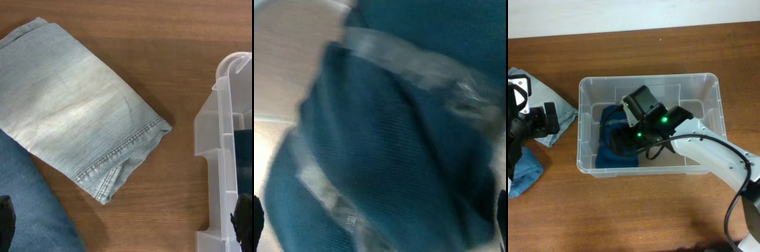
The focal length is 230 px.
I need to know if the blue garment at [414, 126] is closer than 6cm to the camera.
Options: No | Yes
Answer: No
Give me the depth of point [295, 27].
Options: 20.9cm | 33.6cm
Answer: 20.9cm
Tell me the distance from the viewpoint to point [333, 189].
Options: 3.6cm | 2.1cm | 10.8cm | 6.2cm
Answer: 10.8cm
